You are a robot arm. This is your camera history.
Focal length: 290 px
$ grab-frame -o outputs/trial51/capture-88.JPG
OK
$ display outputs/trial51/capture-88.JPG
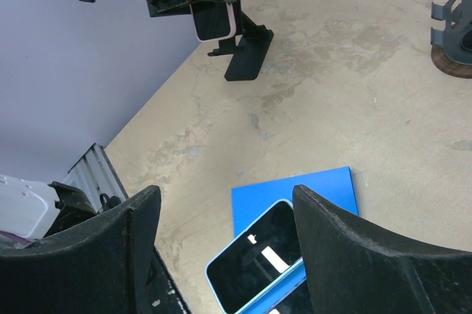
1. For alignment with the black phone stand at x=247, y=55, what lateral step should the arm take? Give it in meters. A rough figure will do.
Right: 0.04 m
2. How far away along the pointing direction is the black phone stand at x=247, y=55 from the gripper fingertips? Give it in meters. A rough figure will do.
0.41 m
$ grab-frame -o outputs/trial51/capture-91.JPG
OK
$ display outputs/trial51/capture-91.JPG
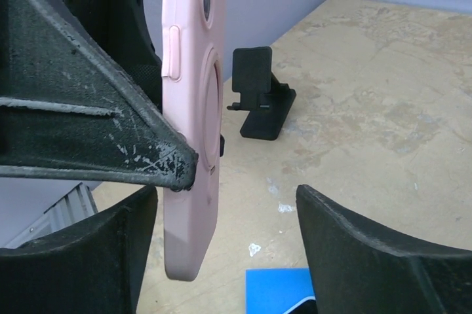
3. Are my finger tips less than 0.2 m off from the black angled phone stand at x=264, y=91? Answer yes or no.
No
